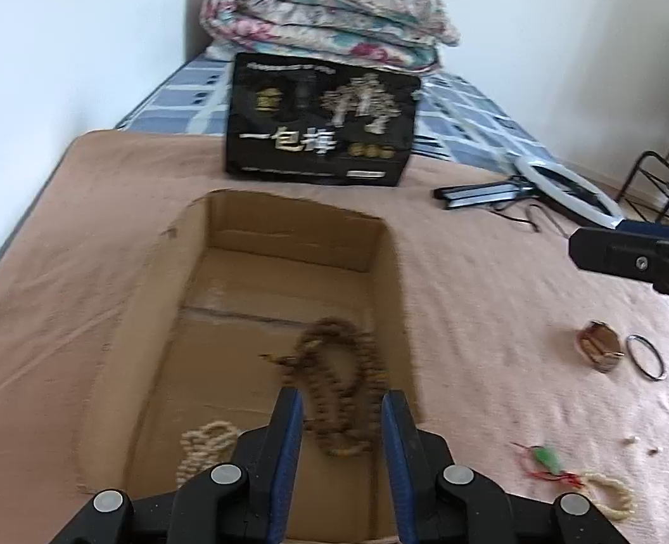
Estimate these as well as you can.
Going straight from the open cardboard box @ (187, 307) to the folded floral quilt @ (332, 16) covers 982 millimetres.
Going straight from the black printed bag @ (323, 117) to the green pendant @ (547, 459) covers 417 millimetres.
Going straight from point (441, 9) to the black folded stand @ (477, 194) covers 753 millimetres.
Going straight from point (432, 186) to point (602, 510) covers 450 millimetres.
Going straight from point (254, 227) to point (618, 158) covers 2319 millimetres.
